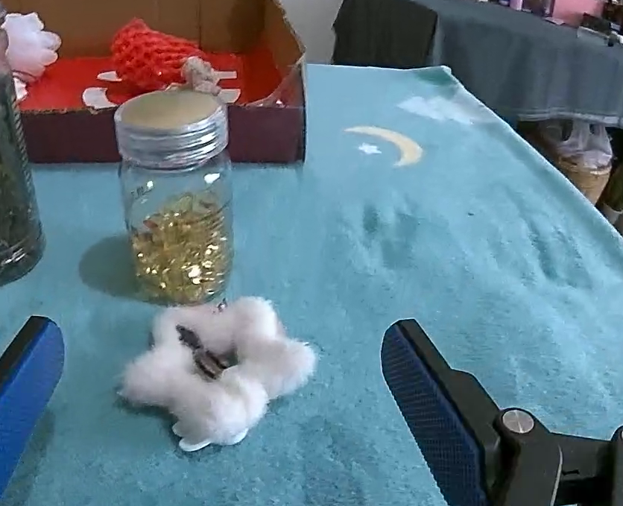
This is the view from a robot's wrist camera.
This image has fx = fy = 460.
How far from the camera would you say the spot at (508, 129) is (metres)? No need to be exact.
0.38 m
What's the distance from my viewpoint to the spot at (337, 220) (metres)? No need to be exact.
0.25 m
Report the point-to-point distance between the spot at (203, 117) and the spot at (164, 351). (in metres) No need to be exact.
0.08 m
